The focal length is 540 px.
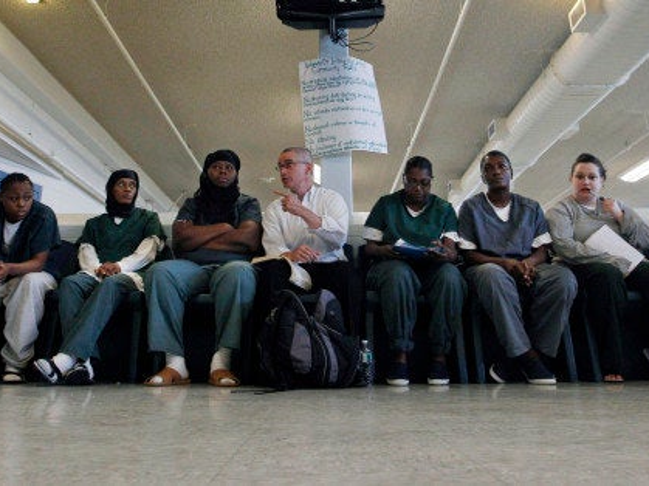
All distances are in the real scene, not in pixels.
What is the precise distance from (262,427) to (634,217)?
2671 mm

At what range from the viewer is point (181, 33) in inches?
212

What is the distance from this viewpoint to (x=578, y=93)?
18.0 feet

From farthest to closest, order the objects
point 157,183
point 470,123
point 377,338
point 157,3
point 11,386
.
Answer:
point 157,183 → point 470,123 → point 157,3 → point 377,338 → point 11,386

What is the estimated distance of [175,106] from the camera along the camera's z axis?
6940 millimetres

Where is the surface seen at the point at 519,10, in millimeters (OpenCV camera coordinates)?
(1784, -2131, 4911)

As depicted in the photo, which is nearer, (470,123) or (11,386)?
(11,386)

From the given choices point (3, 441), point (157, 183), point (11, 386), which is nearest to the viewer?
point (3, 441)

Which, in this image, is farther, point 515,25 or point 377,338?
point 515,25

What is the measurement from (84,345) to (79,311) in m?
0.23

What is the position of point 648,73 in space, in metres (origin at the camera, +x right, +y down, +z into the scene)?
(3.59, -1.88, 5.94)

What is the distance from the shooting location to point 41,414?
3.79ft

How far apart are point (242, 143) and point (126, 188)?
5.50m

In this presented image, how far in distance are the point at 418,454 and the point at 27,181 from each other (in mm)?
2749

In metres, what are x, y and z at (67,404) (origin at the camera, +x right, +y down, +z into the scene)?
(-0.65, 0.41, 1.37)

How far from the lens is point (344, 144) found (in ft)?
9.42

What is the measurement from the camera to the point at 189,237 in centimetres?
269

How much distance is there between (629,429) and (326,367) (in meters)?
1.16

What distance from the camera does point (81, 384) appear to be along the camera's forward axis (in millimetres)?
2197

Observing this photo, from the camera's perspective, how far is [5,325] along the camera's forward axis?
8.29 ft

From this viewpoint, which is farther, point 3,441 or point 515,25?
point 515,25

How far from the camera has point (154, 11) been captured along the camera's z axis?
5.04 m

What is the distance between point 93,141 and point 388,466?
788cm
